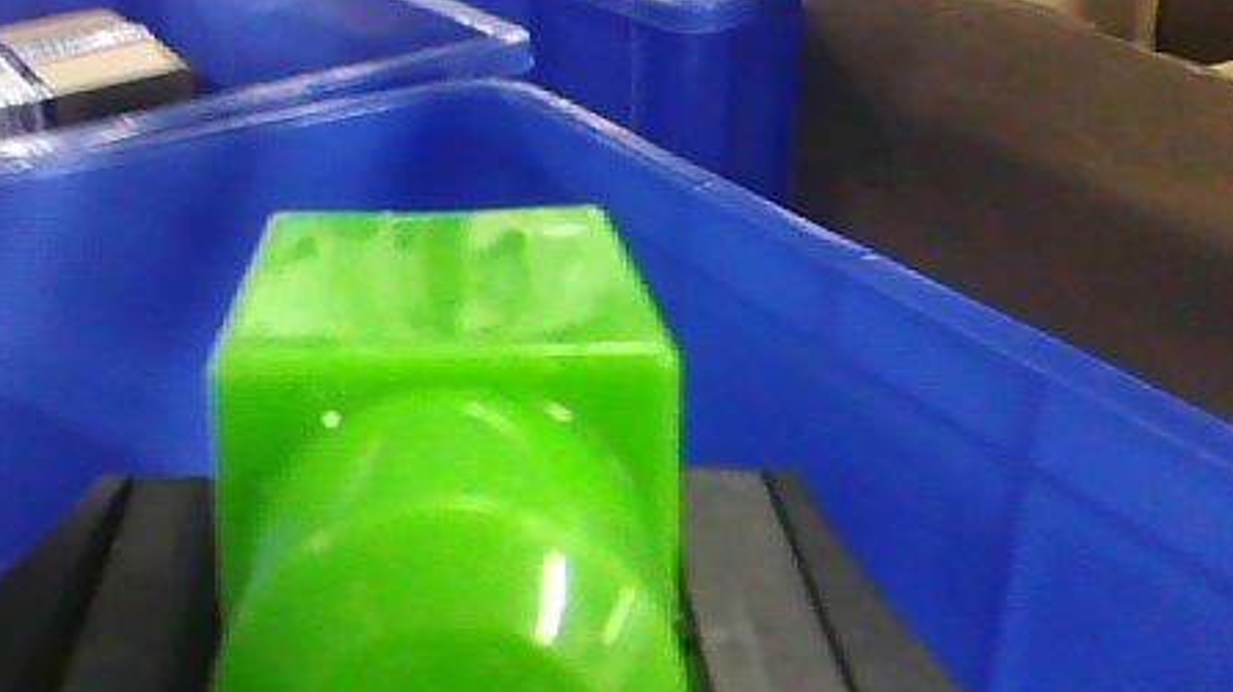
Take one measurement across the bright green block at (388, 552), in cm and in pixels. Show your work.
Real size ≈ 3.1 cm
Edges: (216, 552), (679, 552)
Size in pixels = 679 - 216 = 463 px
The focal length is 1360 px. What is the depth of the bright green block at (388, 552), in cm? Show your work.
Distance = focal length × real size / size in pixels = 1360 × 3.1 / 463 = 9.1 cm
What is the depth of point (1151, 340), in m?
0.516
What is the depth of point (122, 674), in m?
0.090
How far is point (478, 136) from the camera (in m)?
0.570
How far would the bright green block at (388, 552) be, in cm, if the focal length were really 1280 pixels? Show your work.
Distance = focal length × real size / size in pixels = 1280 × 3.1 / 463 = 8.6 cm
